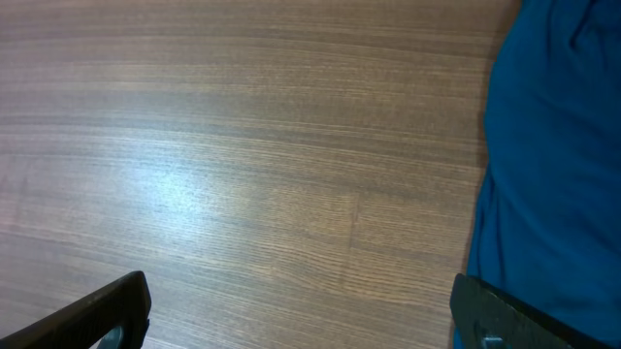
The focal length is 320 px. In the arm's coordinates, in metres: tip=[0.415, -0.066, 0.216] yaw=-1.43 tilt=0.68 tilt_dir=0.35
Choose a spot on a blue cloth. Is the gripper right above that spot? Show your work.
Blue cloth: pixel (546, 250)
Spot straight below the gripper: (345, 260)
Gap right in the picture ≈ 0.169 m
Gap up in the picture ≈ 0.009 m
Picture right, in the arm's axes = (cos(yaw), sin(yaw)) = (cos(-1.43), sin(-1.43)) = (0.140, -0.990)
Picture up, in the arm's axes = (-sin(yaw), cos(yaw)) = (0.990, 0.140)
Move = gap right × picture right + gap up × picture up = 0.169 × (0.140, -0.990) + 0.009 × (0.990, 0.140) = (0.033, -0.166) m
Goal = tip + move = (0.415, -0.066) + (0.033, -0.166) = (0.448, -0.232) m
Length of the move = √(0.033² + (-0.166)²) = 0.169 m
Lined up (within 0.02 m)? 0.169 ≥ 0.02, so no
